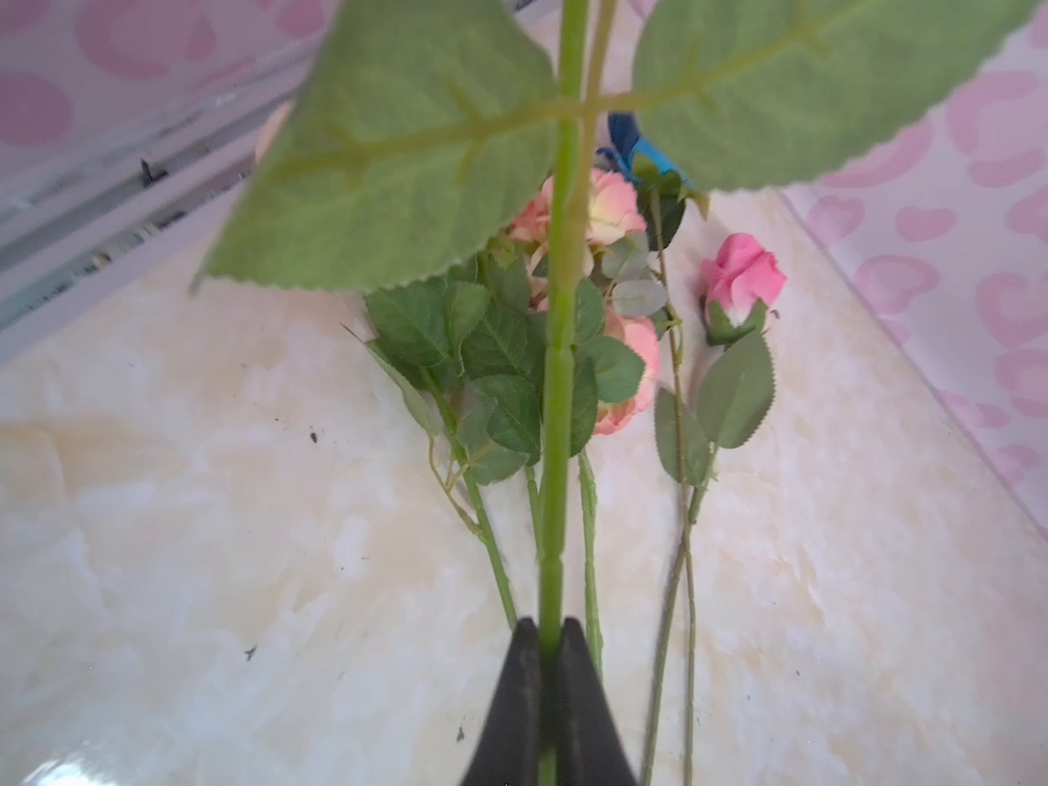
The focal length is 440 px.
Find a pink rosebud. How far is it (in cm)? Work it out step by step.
Position in the image: (747, 280)
Endpoints: (713, 259), (756, 304)
Size in pixels = sqrt((756 - 713)^2 + (304 - 259)^2) = 62 px
Actual size ≈ 4.0 cm
Depth = focal length * actual size / size in pixels = 440 * 4.0 / 62 = 28.4 cm
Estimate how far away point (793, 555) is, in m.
0.302
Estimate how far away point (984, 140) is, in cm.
30.6
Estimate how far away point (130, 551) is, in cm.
16.9
